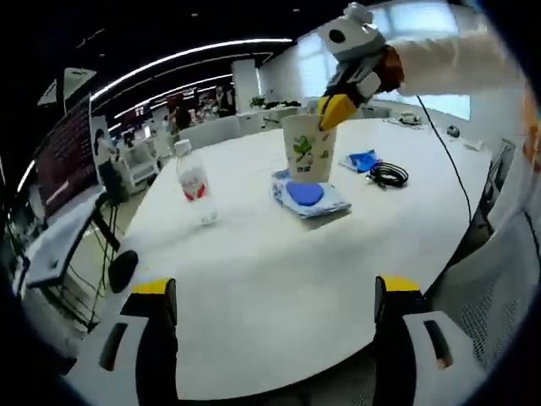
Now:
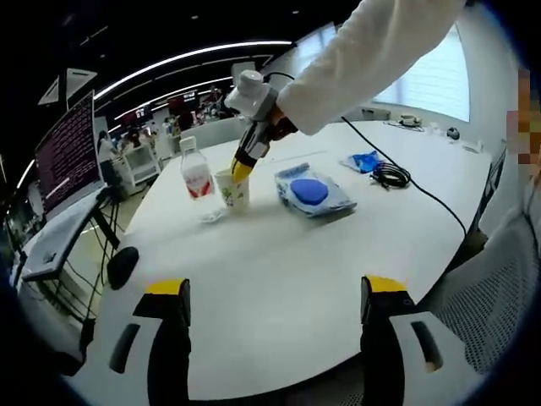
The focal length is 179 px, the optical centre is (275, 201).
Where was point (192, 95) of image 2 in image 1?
[191, 93]
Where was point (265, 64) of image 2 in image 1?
[264, 62]
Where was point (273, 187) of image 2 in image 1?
[269, 188]
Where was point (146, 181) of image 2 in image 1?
[146, 179]
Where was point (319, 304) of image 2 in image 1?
[311, 306]
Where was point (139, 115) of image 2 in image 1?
[139, 113]
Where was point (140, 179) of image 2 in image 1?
[140, 178]
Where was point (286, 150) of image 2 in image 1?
[283, 151]
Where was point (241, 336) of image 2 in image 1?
[235, 336]
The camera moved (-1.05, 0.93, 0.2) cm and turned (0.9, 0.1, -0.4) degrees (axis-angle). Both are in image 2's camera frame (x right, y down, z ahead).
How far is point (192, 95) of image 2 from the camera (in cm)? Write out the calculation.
Match in image 1: (191, 93)
Lens distortion: too large to triangulate
Depth by eye ≈ 269.6 cm
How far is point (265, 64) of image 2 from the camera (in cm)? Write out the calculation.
Match in image 1: (264, 62)
Lens distortion: too large to triangulate
Depth by eye ≈ 503.5 cm
